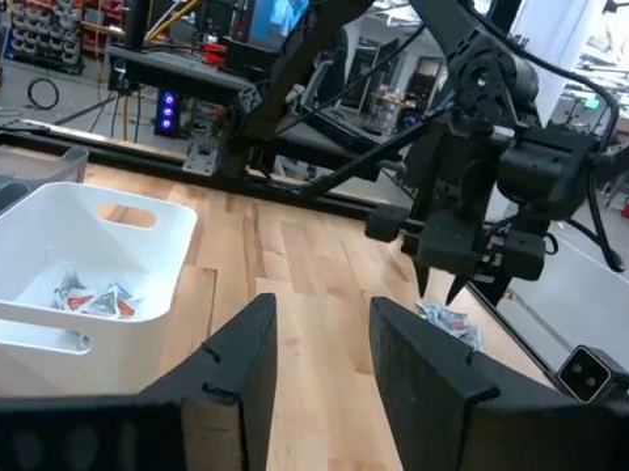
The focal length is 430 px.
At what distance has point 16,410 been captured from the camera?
0.034 meters

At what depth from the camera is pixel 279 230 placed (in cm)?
66.6

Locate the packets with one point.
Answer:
(451, 322)

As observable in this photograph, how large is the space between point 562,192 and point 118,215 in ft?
1.423

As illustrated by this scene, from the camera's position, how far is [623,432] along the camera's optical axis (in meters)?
0.038

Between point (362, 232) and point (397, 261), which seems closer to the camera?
point (397, 261)

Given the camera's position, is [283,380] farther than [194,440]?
Yes

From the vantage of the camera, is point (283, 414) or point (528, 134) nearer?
point (283, 414)

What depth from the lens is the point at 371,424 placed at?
1.213 feet

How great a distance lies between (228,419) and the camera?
5.4 cm

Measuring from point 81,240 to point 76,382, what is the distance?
0.643 ft

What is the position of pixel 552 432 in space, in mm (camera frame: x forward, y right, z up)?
(45, 25, -21)

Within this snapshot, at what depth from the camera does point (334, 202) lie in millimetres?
832

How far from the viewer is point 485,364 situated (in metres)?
0.072

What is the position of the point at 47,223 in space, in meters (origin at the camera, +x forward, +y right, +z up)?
(0.400, -0.262, 0.012)

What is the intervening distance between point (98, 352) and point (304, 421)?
6.94 inches

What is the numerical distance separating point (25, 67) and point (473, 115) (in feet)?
14.898

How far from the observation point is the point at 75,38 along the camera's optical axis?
12.071 feet
